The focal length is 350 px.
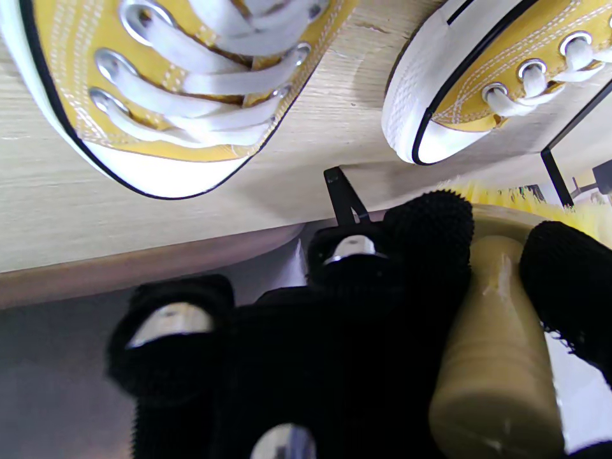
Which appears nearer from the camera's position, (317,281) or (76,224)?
(317,281)

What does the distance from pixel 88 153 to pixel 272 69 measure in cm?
7.8

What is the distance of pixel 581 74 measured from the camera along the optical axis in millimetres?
137

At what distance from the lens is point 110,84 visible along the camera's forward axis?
0.316 ft

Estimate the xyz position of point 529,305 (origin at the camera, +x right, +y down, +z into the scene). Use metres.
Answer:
(0.062, 0.021, 0.090)

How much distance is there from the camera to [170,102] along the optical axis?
98 mm

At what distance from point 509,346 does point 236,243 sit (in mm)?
378

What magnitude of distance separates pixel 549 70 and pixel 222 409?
0.565ft

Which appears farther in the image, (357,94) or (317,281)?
(357,94)

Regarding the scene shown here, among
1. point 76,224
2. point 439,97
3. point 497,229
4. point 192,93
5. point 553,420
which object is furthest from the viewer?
point 76,224

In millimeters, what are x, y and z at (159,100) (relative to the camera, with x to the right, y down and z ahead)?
(-38, -34, 98)

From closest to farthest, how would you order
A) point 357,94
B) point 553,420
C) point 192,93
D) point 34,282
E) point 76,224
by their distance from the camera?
point 553,420
point 192,93
point 357,94
point 76,224
point 34,282

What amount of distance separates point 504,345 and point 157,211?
0.920 feet

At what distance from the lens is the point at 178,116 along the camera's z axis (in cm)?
10.4

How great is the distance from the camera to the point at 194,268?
42.8cm

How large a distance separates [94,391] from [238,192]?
0.829ft

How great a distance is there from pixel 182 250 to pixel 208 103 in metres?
0.333

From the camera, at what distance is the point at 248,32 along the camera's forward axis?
8.0cm

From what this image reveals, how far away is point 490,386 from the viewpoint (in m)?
0.067

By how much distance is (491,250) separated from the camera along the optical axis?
0.110 metres

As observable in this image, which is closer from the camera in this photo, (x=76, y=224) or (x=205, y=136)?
(x=205, y=136)

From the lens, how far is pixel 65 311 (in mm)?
387

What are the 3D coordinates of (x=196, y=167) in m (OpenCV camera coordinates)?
(-0.040, -0.023, 0.137)
